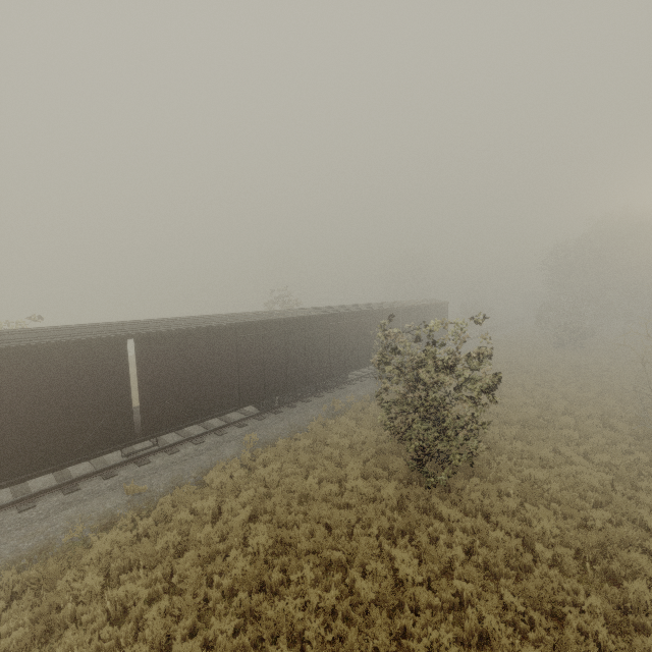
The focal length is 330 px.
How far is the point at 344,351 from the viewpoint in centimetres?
1903

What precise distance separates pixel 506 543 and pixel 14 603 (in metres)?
10.8

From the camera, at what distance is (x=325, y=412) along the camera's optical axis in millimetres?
16859

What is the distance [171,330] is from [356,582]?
9127 millimetres

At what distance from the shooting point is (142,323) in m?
11.6

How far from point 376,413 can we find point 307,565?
10.4 meters

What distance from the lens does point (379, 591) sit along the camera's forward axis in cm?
684

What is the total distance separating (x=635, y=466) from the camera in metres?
11.6

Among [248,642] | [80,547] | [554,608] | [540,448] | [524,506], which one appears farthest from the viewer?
[540,448]

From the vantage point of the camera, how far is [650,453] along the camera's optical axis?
11883 millimetres

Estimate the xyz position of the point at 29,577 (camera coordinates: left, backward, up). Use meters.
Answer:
(6.89, -7.57, -5.83)

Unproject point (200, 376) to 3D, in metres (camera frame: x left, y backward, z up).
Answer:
(4.77, -12.37, -1.91)

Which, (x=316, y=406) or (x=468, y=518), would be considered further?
(x=316, y=406)

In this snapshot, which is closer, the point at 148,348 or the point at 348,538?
the point at 348,538

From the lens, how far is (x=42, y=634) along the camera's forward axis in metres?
6.34

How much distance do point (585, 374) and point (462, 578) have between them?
22.2m

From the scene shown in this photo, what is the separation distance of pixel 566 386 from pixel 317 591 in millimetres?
20683

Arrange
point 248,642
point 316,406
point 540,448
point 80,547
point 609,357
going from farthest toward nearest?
point 609,357 → point 316,406 → point 540,448 → point 80,547 → point 248,642

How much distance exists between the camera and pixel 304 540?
8.34 m

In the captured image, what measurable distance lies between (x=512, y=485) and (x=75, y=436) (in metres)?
13.2

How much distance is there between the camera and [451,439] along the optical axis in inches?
400

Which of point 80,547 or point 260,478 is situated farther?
point 260,478

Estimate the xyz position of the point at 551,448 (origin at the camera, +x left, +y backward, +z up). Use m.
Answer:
(-8.98, -12.98, -4.89)
